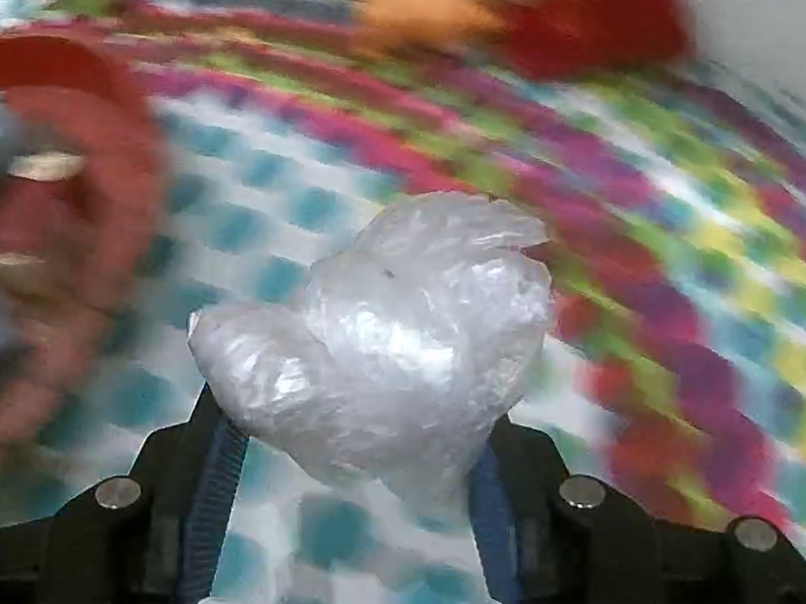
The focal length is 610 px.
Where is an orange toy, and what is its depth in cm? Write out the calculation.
Position in the image: (440, 13)
Opposite edges: (356, 14), (502, 17)
Apparent size = sqrt((502 - 356)^2 + (17 - 14)^2) = 146 px
True size ≈ 7.9 cm
Distance = focal length * true size / apparent size = 610 * 7.9 / 146 = 33.0 cm
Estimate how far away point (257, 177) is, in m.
0.283
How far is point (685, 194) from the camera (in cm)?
25.4
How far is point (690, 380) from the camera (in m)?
0.194
